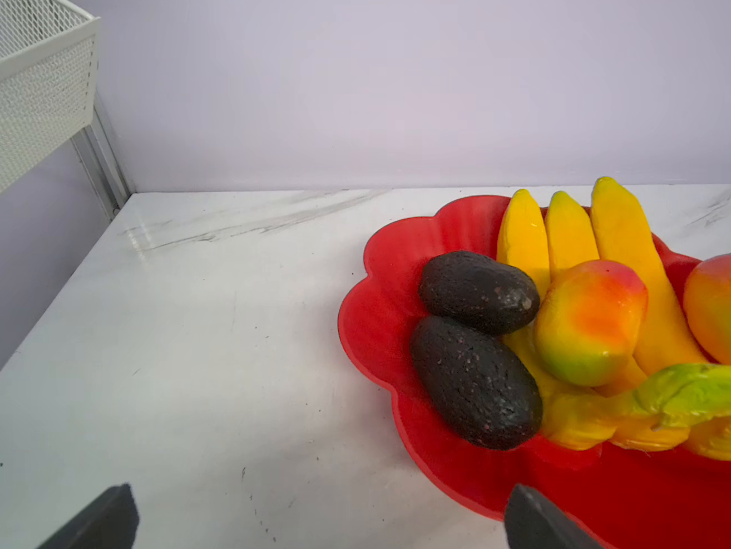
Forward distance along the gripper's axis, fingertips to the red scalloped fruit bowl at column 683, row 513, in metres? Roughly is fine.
Approximately 0.04 metres.

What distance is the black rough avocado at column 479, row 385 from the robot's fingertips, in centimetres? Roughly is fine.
13 centimetres from the fingertips.

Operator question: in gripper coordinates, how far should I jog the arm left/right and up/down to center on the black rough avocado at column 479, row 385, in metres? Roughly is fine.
Move the gripper 0.08 metres right and 0.04 metres down.

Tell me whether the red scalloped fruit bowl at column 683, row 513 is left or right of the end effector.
right

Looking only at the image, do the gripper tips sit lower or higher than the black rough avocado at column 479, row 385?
The gripper tips are lower in the image.

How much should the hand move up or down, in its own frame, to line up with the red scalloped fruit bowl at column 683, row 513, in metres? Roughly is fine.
The gripper should go 0.06 metres down.

